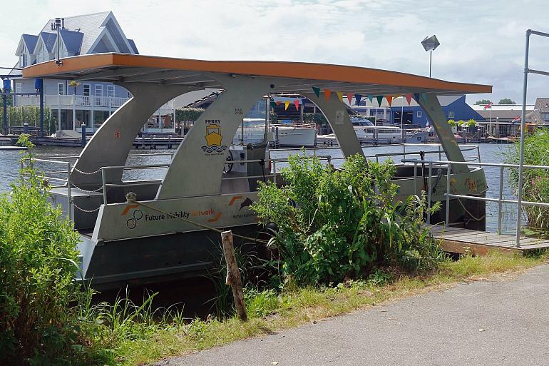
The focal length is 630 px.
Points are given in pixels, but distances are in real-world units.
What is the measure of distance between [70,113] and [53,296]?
179ft

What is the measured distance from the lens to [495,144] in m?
68.8

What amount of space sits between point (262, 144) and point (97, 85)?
48068 millimetres

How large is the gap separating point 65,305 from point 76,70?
5.16 metres

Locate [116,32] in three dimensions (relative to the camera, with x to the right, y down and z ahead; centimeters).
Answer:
(-1414, -1347, 5666)

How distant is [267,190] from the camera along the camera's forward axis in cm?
872

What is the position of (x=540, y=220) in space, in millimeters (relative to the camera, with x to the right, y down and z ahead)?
(4575, 639, 10898)

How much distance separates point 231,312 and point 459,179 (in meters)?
7.58

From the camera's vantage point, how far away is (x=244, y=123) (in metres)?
13.4

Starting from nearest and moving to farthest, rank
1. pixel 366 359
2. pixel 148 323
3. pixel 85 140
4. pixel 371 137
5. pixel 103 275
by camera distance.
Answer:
1. pixel 366 359
2. pixel 148 323
3. pixel 103 275
4. pixel 85 140
5. pixel 371 137

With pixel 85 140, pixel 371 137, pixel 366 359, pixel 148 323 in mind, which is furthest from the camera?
pixel 371 137

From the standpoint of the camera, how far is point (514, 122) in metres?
67.9

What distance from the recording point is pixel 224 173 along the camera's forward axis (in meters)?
12.7

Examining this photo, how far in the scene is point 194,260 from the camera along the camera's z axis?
9945 mm

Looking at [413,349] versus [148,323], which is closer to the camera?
[413,349]

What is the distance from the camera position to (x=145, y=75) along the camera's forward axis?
11297 mm

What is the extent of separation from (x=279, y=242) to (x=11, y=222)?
154 inches

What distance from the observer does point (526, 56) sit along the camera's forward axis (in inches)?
337

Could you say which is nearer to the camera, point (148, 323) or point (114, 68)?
point (148, 323)

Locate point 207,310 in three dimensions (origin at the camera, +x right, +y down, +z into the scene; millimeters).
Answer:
(-1028, 1948, 9656)

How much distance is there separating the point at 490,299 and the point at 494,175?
25.5 m

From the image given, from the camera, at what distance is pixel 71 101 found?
5469 centimetres

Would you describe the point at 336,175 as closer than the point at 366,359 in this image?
No
